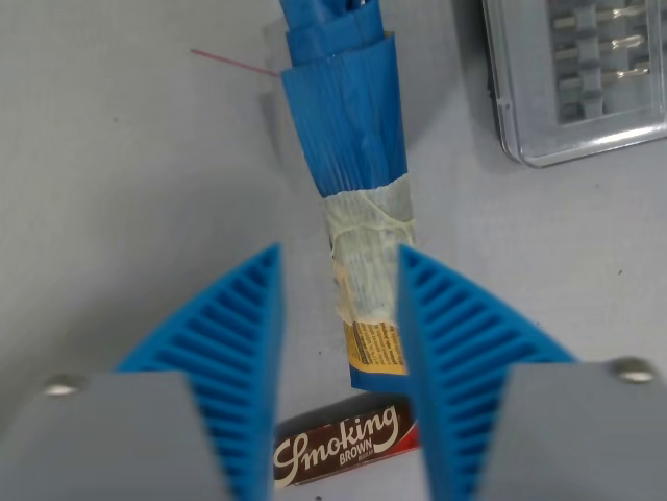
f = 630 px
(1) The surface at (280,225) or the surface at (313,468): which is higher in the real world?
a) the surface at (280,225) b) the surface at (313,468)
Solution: b)
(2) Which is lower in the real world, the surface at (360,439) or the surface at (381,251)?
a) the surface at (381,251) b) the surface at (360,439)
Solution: b)
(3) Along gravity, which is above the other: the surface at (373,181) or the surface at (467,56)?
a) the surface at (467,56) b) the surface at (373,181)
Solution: b)
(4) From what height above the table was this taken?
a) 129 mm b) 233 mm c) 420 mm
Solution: b)
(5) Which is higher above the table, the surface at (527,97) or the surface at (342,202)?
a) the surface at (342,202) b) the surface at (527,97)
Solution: a)
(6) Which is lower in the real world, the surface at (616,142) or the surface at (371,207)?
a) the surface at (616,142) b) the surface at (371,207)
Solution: a)
